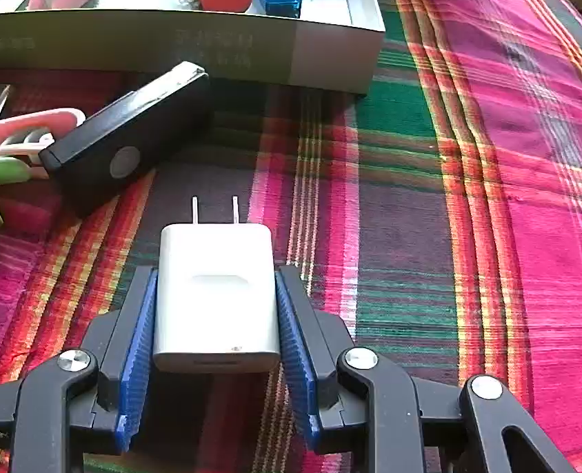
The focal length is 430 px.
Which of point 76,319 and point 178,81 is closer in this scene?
point 76,319

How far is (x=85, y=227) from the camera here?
0.441 ft

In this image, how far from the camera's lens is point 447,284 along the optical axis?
0.465 feet

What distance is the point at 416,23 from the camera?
0.749 feet

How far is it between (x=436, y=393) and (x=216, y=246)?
6.9 centimetres

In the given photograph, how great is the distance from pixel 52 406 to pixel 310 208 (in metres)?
0.108

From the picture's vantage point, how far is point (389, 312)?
0.440 feet

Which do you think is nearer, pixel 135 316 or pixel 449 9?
pixel 135 316

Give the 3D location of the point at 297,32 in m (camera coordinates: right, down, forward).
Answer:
(0.005, -0.081, 0.157)

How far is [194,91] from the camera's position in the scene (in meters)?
0.143

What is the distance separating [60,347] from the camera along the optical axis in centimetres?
11.2

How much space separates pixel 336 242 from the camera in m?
0.145

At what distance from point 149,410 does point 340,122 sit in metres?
0.132

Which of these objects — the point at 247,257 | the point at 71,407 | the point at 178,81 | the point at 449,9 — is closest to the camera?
the point at 71,407

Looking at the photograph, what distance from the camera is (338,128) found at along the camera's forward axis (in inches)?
6.80

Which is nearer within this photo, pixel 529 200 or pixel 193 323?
pixel 193 323

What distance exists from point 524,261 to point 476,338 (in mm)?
41

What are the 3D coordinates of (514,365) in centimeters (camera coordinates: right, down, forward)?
(7.9, 4.6, 12.8)

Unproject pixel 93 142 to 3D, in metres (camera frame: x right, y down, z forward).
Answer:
(-0.062, -0.029, 0.122)

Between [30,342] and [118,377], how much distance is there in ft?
0.194

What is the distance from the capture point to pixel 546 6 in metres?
0.293

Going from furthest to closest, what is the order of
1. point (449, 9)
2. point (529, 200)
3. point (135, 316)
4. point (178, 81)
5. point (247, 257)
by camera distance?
point (449, 9) → point (529, 200) → point (178, 81) → point (247, 257) → point (135, 316)

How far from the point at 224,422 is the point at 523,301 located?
11.2 cm
